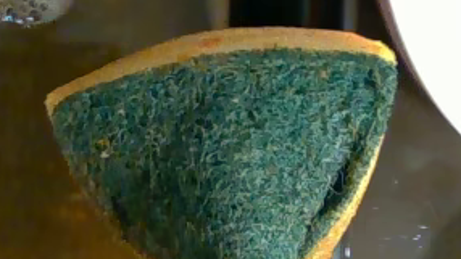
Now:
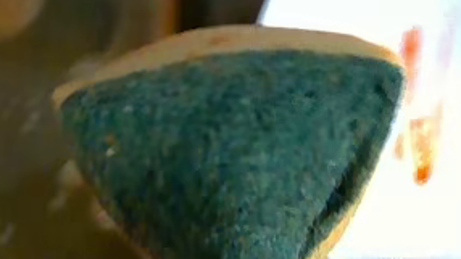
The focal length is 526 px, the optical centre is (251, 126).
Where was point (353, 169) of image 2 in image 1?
on the gripper
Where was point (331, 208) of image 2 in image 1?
on the gripper
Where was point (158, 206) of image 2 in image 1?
on the gripper
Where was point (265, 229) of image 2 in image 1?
moved
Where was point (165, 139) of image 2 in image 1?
moved
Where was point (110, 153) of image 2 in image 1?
on the gripper
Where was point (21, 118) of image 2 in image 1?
out of view
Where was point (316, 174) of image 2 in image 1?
moved
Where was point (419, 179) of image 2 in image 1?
out of view
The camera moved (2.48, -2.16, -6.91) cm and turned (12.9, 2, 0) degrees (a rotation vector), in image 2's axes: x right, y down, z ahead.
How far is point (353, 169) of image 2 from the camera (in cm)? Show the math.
Match in image 1: it moves with the camera, so can't triangulate
Estimated depth: about 8.5 cm
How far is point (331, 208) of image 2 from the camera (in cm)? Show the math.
Match in image 1: it moves with the camera, so can't triangulate
Estimated depth: about 8.6 cm
